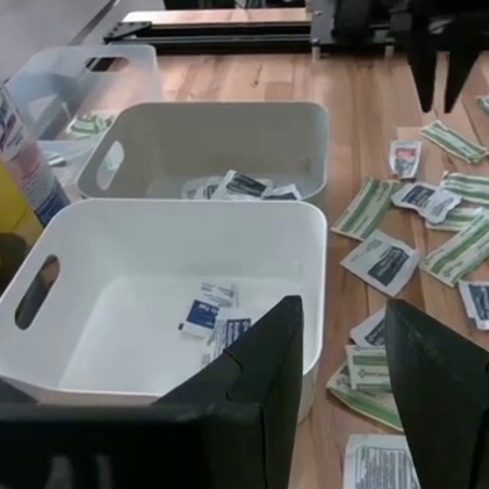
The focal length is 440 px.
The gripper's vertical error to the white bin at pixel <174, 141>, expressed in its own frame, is 6 millimetres up.
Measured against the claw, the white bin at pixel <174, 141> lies left.
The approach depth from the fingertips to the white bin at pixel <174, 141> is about 354 millimetres.
